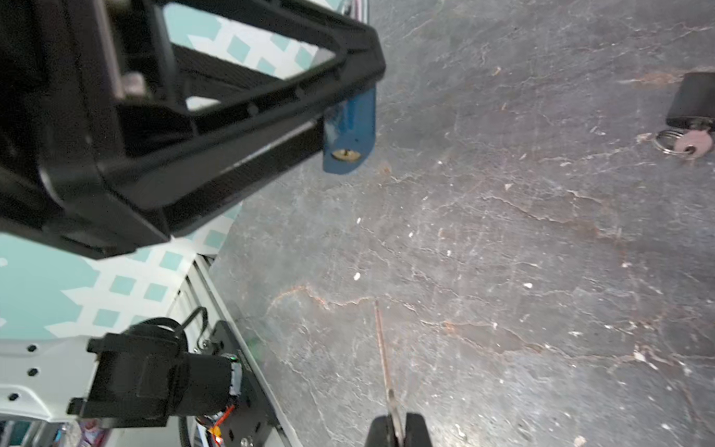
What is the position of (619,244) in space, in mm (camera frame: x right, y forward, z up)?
(158, 193, -12)

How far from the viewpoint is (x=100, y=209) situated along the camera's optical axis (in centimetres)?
8.5

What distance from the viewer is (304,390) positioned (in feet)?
1.157

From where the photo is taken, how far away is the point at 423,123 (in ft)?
1.174

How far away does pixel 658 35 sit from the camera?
0.218 m

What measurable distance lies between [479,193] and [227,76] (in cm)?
20.4

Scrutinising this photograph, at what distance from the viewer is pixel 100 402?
31.8 centimetres

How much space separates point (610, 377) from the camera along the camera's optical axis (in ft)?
0.571

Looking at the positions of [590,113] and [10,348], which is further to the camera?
[10,348]

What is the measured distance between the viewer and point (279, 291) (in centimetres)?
45.0

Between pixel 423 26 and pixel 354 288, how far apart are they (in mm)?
297

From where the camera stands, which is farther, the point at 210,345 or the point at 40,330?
the point at 40,330

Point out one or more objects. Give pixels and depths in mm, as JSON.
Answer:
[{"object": "black padlock", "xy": [710, 99], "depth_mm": 174}, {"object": "key", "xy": [384, 360], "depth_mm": 280}]

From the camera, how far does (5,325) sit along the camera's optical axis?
1.911ft

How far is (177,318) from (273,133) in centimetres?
63.6

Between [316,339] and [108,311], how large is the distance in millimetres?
469

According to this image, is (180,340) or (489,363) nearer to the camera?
(489,363)

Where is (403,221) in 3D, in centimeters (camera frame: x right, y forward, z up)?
(4.6, 33.2, 0.1)
